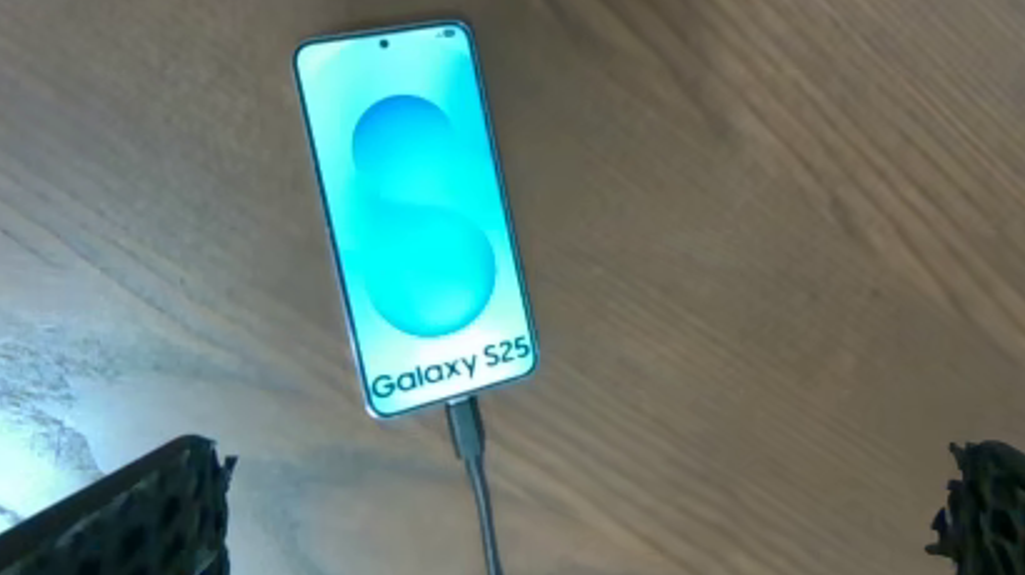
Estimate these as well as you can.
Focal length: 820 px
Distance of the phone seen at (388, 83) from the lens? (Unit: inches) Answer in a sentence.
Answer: The phone seen at (388, 83) is at a depth of 12.1 inches.
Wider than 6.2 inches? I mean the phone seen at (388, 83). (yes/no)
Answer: no
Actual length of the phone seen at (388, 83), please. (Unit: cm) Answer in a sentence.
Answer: Judging from the image, the phone seen at (388, 83) is about 14.4 centimetres long.
